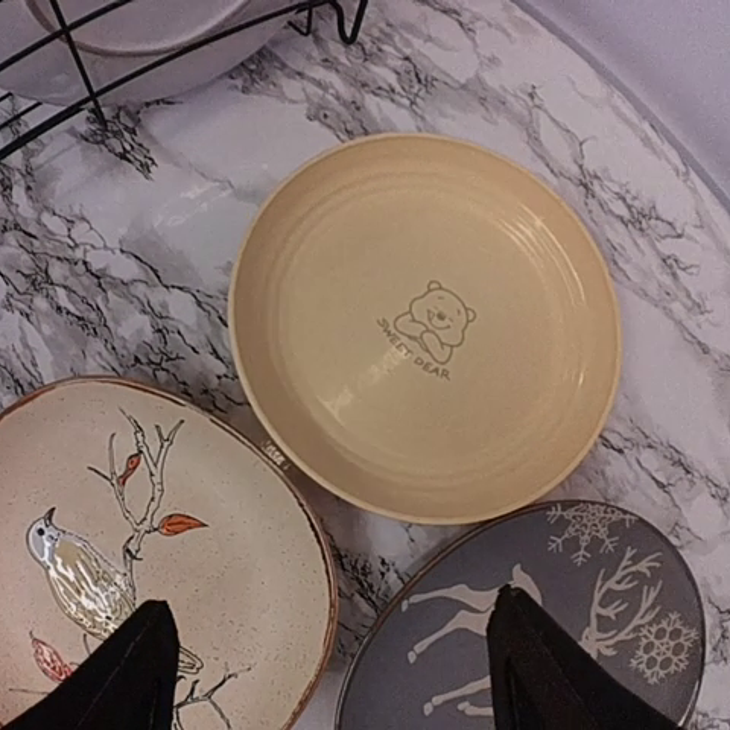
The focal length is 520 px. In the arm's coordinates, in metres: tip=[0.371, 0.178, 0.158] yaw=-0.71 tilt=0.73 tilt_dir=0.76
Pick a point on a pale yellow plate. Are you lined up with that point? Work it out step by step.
Pale yellow plate: pixel (428, 335)
Where the gripper would land, going straight down: (303, 555)
Offset right in the image ≈ 0.063 m
Offset up in the image ≈ 0.104 m
Image right, in the arm's axes = (cos(yaw), sin(yaw)) = (cos(-0.71), sin(-0.71)) = (0.758, -0.652)
Image up, in the arm's axes = (-sin(yaw), cos(yaw)) = (0.652, 0.758)
Move = offset right · image right + offset up · image up = 0.063 · (0.758, -0.652) + 0.104 · (0.652, 0.758) = (0.116, 0.038) m
Target = tip + move = (0.371, 0.178) + (0.116, 0.038) = (0.487, 0.216) m
Distance to move = √(0.116² + 0.038²) = 0.122 m
Lined up (within 0.02 m)? 0.122 ≥ 0.02, so no
